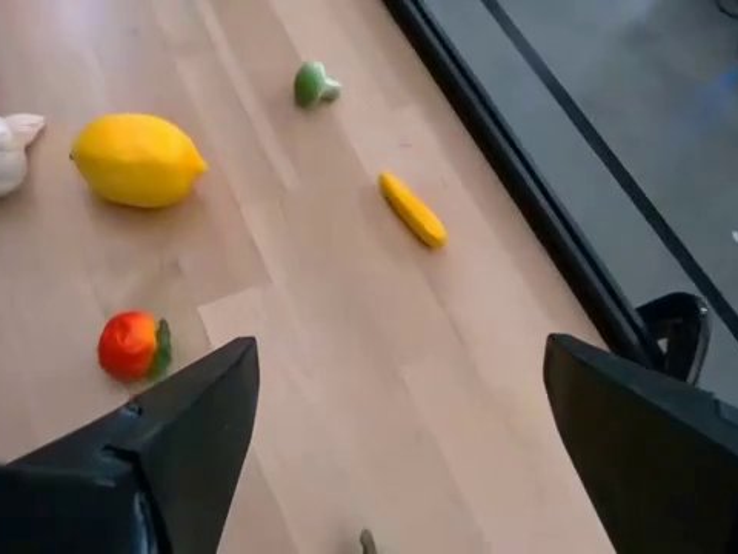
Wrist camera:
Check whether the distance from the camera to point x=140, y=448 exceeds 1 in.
yep
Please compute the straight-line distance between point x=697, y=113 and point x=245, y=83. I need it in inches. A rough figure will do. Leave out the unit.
89
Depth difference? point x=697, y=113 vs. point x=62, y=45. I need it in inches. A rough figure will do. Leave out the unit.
68
